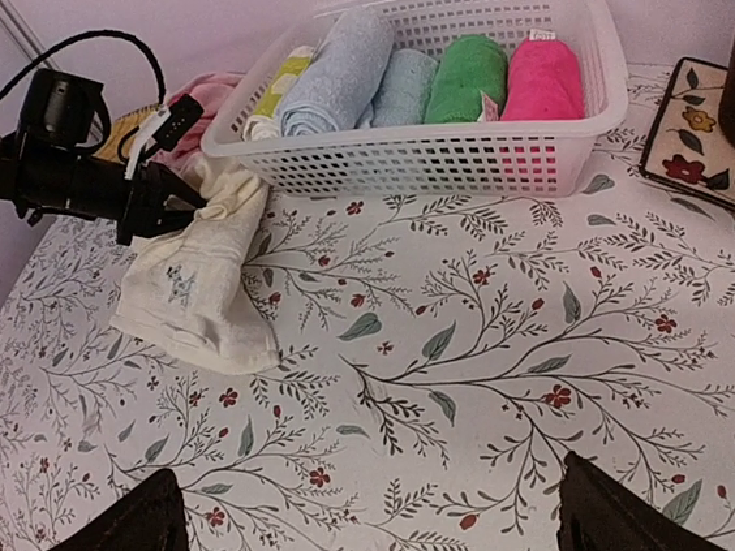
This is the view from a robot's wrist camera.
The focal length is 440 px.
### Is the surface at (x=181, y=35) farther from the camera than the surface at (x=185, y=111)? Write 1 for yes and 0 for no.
1

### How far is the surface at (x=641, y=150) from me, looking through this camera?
Estimated at 33.2 cm.

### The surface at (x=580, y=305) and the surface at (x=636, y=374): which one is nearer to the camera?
The nearer one is the surface at (x=636, y=374).

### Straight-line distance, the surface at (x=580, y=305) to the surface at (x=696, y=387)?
My estimate is 9.9 cm.

